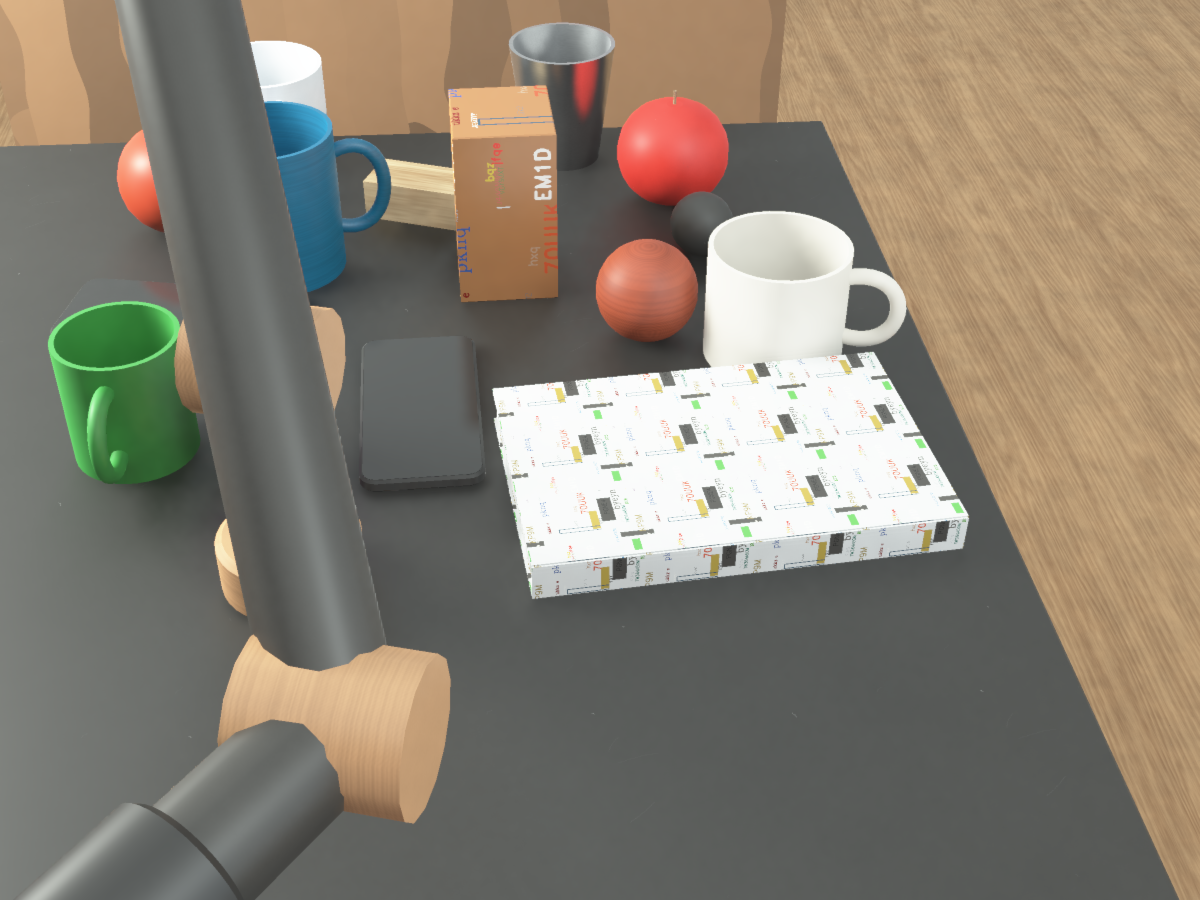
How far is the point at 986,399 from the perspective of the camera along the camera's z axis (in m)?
2.05

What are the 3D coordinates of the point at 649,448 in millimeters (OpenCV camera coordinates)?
(29, -1, 893)

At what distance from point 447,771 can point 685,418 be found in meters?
0.28

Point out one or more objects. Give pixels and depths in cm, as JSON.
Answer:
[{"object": "book", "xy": [718, 474], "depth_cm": 87.4}, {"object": "cup", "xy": [568, 83], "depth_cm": 116.5}]

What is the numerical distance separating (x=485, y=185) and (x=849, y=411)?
282 millimetres

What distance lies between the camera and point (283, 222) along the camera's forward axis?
0.55 m

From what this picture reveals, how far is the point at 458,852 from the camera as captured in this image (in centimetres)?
69.1

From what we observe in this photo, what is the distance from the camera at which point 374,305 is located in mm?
1058

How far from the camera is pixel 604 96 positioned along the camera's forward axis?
119.6 centimetres

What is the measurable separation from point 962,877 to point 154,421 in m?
0.50

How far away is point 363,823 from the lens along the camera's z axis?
0.70 m

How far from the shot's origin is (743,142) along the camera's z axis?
1.26 metres

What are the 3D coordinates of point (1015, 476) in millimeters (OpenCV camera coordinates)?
(513, 33, 1914)

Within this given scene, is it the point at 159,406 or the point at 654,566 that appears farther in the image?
the point at 159,406

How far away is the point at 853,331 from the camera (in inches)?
39.06

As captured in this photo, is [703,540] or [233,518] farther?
[703,540]

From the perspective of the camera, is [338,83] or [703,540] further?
[338,83]

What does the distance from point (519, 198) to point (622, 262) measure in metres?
0.09
